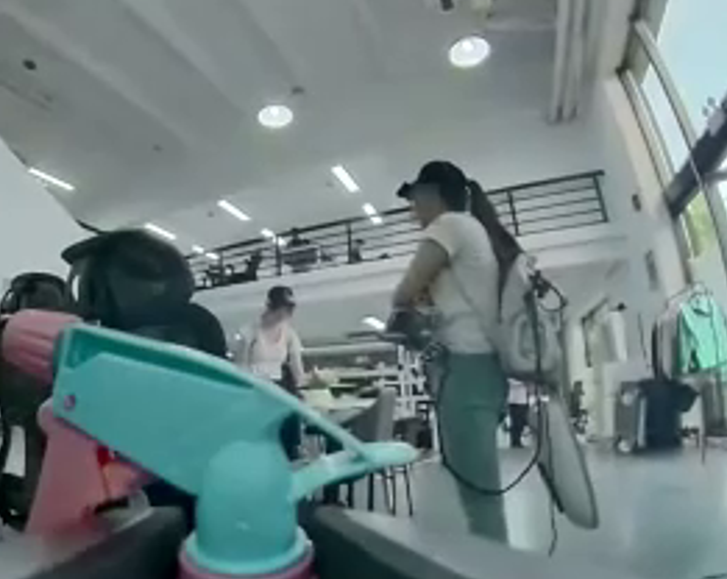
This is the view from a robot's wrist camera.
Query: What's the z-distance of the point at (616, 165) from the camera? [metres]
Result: 5.23
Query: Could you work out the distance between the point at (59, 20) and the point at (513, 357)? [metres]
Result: 5.71
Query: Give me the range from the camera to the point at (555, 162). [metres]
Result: 5.98
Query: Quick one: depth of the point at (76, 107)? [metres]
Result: 4.71
